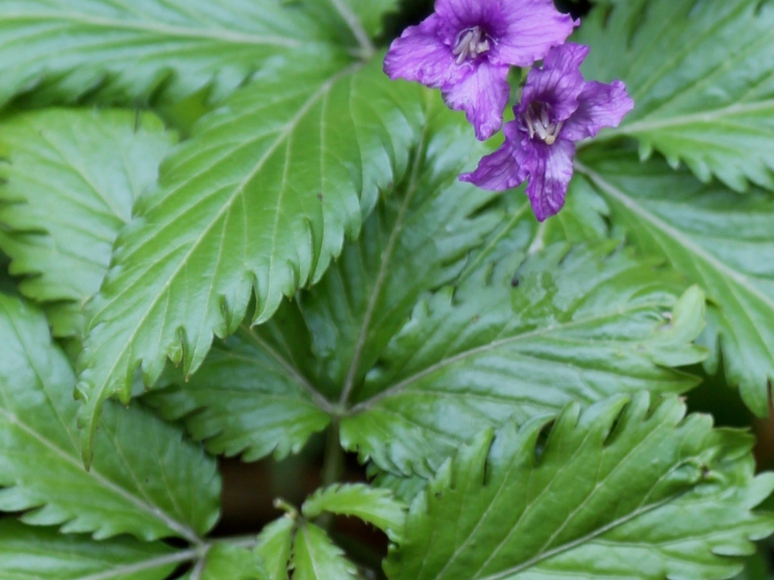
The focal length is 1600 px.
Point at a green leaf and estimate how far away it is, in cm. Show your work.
Location: (246, 216)
Edge pixels: (79, 387), (385, 79)
Span in pixels = sqrt((385 - 79)^2 + (387 - 79)^2) = 434 px
Actual span: about 5.6 cm
Distance = focal length * actual span / span in pixels = 1600 * 5.6 / 434 = 20.6 cm
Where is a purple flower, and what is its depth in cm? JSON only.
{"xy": [476, 41], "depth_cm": 20.2}
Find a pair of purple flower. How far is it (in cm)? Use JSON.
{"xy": [484, 83], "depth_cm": 19.6}
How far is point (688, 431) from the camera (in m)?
0.201
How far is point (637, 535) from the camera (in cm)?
20.2
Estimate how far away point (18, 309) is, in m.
0.217
